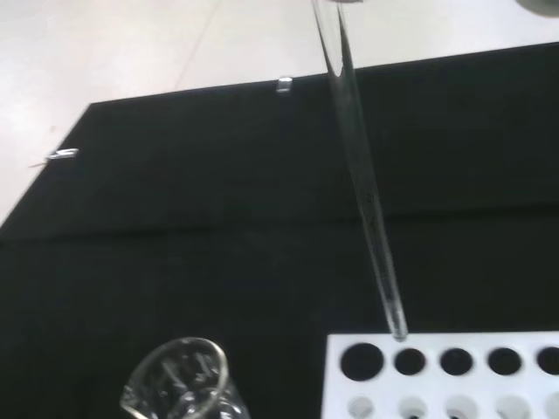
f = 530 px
### How far off is the spot at pixel (458,148) from whoever took this picture?
[A] 64 centimetres
[B] 95 centimetres
A

### What's the z-distance of the spot at pixel (9,264) from the camera?
[A] 65 centimetres
[B] 105 centimetres
[C] 169 centimetres
A

### From the camera, how far is the spot at pixel (540,50)?
[A] 44 centimetres
[B] 134 centimetres
[C] 25 centimetres
[D] 76 centimetres
D

### what depth is the spot at pixel (232,352) at
[A] 49 centimetres
[B] 28 centimetres
A

